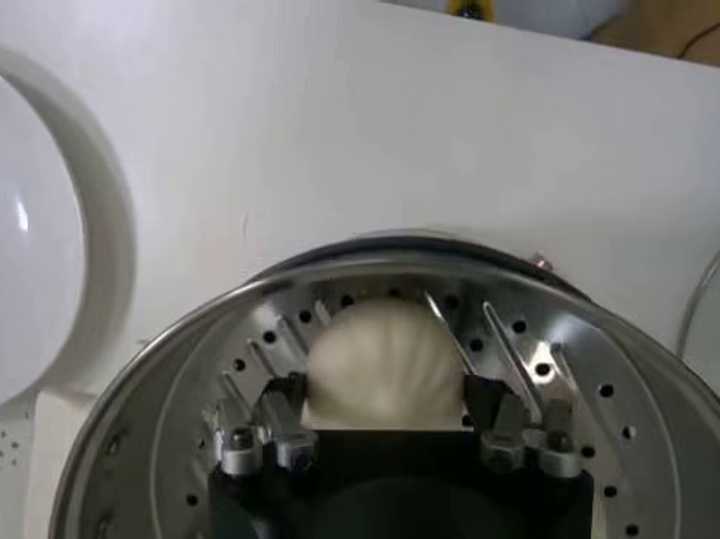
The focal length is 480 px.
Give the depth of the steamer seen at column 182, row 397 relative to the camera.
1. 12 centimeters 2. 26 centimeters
2
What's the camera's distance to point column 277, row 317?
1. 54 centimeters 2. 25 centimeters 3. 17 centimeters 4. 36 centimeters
2
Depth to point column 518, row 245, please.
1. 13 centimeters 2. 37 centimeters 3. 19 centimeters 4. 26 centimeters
2
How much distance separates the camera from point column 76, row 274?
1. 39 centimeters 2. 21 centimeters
1
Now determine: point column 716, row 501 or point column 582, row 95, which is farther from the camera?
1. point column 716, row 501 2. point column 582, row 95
2
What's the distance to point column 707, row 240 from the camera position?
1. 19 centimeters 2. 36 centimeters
2
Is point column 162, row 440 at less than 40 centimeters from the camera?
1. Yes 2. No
1
